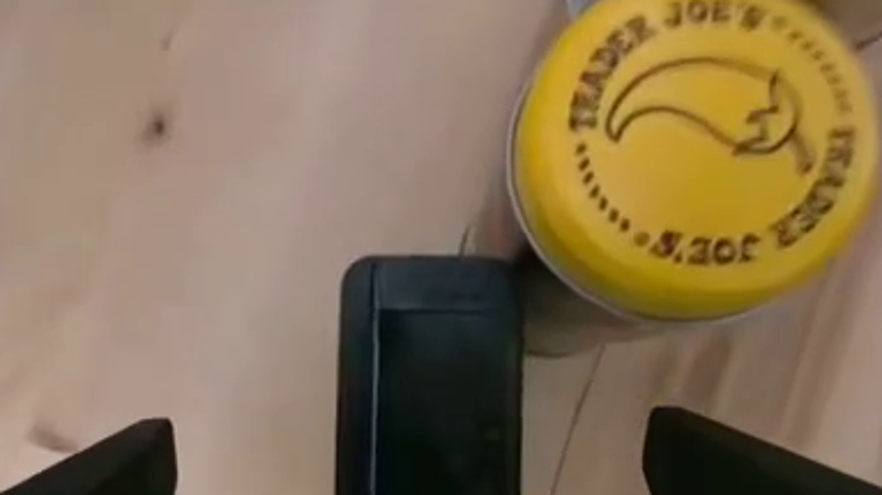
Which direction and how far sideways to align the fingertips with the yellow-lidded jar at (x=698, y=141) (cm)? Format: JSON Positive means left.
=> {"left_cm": -3.7}
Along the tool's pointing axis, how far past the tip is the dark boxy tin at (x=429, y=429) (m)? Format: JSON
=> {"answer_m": 0.014}
